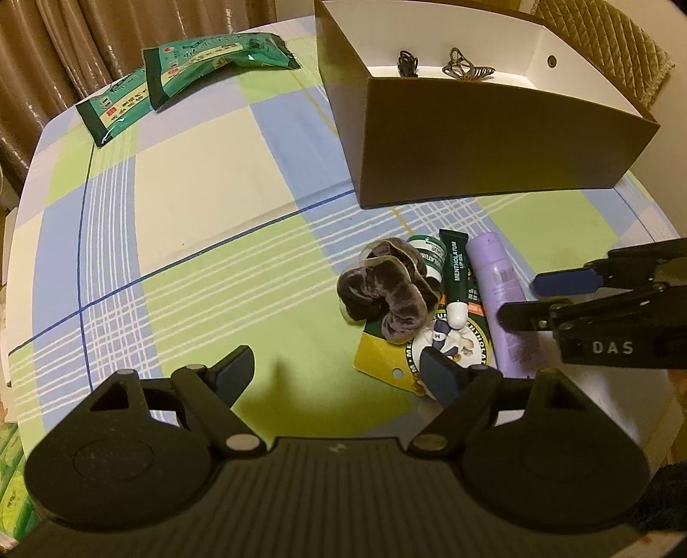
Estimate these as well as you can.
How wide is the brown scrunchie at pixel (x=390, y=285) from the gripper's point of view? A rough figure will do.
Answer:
Probably around 5 cm.
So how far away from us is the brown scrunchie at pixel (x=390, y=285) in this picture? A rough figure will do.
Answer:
Close to 16 cm.
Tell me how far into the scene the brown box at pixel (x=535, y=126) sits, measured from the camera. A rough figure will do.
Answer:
I'd say 18 cm.
